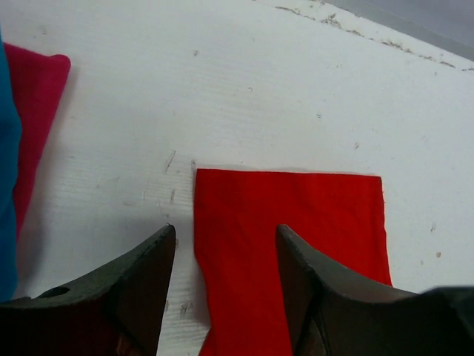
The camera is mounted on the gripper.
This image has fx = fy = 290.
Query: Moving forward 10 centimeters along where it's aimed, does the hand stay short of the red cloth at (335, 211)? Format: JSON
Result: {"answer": false}
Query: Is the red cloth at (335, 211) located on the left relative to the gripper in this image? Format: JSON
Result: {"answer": false}
